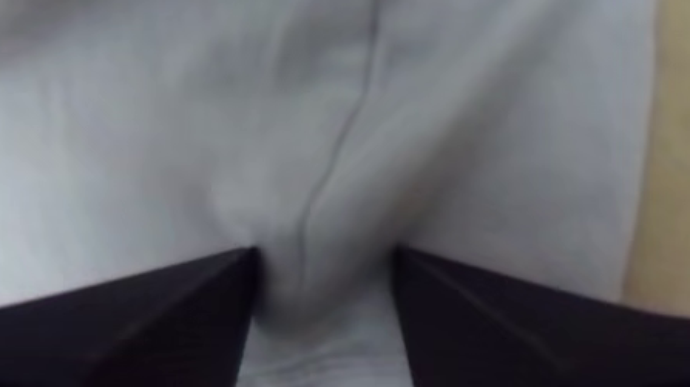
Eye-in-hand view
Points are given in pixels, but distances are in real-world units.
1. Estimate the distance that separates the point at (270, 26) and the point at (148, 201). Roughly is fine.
A string stretched from the point at (270, 26) to the point at (148, 201) would measure 51mm.
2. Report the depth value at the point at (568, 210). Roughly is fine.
The point at (568, 210) has a depth from the camera of 111mm.
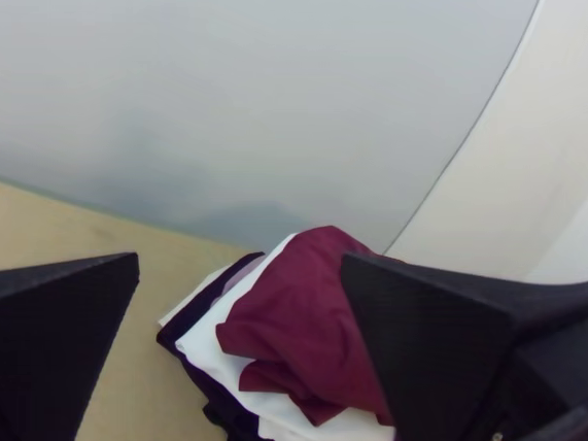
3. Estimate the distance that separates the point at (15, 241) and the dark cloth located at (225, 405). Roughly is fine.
A string stretched from the point at (15, 241) to the dark cloth located at (225, 405) would measure 318mm.
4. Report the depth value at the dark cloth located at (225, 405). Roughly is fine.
The dark cloth located at (225, 405) has a depth from the camera of 315mm.
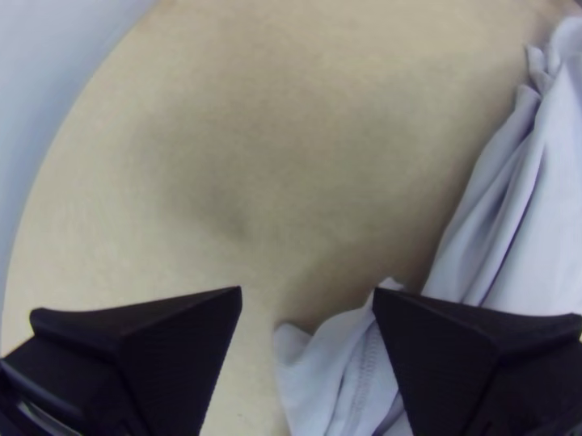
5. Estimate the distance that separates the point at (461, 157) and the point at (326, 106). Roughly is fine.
A string stretched from the point at (461, 157) to the point at (326, 106) would measure 89mm.
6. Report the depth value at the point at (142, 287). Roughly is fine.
The point at (142, 287) has a depth from the camera of 156mm.
